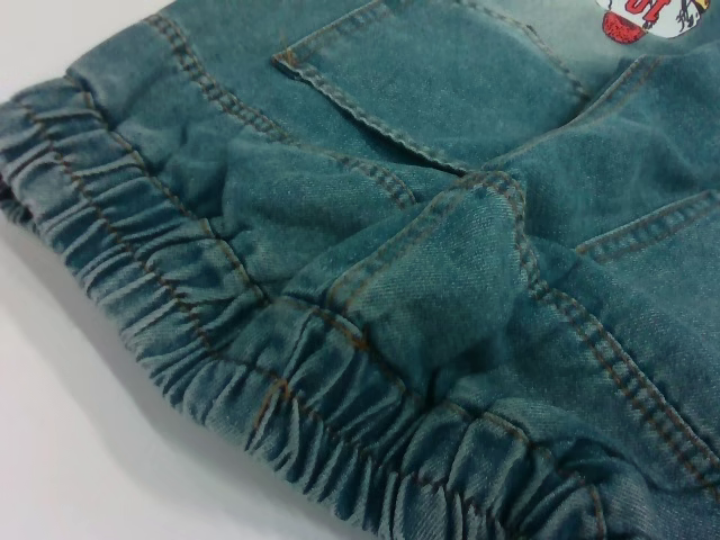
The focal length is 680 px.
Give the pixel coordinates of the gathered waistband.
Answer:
(226,339)

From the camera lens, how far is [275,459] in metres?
0.20

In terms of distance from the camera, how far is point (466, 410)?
0.21 metres

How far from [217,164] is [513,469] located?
0.474ft

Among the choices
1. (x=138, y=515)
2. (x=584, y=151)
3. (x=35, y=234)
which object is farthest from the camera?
(x=584, y=151)

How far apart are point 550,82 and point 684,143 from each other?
0.216ft

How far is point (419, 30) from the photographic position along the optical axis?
0.33 m

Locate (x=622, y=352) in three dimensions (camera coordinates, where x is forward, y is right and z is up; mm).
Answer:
(232, 91, -27)

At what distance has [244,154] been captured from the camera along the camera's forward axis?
10.00 inches

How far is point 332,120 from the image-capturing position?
11.04 inches

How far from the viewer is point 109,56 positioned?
0.834 feet

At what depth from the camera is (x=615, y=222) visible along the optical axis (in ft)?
0.91

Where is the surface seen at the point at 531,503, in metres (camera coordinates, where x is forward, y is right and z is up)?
(0.200, 0.052, -0.067)

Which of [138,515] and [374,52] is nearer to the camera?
[138,515]

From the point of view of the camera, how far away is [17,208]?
9.11 inches

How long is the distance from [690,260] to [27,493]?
25.0 cm

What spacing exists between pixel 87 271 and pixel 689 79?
0.27 meters
